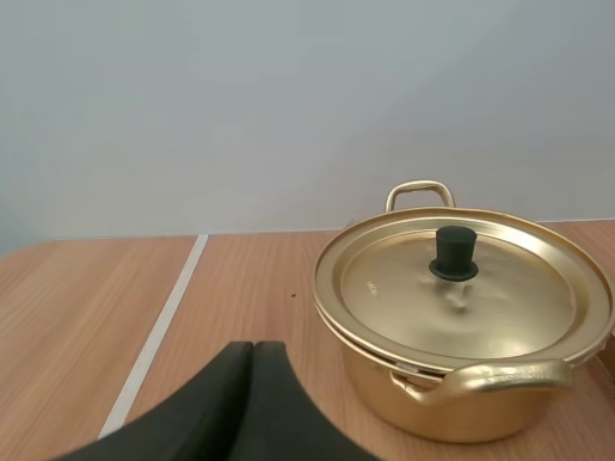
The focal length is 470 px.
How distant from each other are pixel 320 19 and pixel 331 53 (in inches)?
1.11

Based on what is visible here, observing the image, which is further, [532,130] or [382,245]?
[532,130]

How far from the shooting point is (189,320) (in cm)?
37.4

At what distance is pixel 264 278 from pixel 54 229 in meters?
0.26

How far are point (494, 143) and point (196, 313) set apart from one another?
313 mm

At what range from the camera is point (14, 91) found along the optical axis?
43.5 cm

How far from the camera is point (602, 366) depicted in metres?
0.30

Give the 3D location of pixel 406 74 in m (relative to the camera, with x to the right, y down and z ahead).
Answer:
(0.087, -0.137, 0.411)

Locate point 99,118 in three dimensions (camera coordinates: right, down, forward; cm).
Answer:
(-19.9, -10.7, 44.5)

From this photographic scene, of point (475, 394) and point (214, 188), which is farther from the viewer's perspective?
point (214, 188)

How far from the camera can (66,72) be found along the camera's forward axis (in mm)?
424

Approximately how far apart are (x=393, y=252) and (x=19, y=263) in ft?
1.28

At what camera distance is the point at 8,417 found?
29.2 centimetres

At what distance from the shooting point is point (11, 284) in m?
0.44

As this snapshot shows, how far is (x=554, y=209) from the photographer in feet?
1.54

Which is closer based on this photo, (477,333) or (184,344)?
(477,333)

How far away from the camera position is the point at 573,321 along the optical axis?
23.5 centimetres

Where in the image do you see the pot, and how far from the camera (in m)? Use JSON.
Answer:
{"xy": [467, 354], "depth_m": 0.222}
